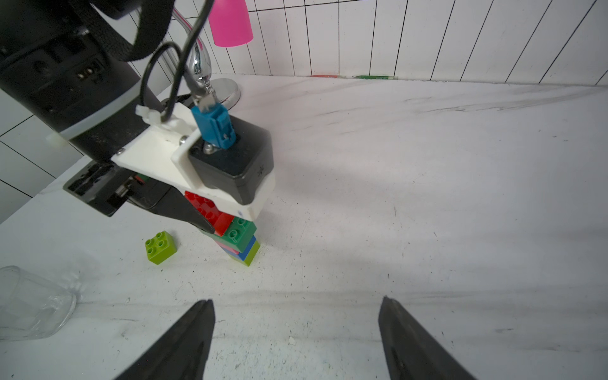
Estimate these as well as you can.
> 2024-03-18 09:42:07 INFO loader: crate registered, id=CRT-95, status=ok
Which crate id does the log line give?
CRT-95
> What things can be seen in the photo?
A robot arm with a gripper, toy bricks, a clear container, a shiny metal object, something pink, and dark gripper fingers
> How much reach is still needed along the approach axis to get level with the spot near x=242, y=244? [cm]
12.7
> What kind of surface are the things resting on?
They are on a white surface with faint grey streaks, like a marble-look counter.
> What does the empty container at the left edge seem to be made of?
It seems to be made of clear glass or clear plastic.
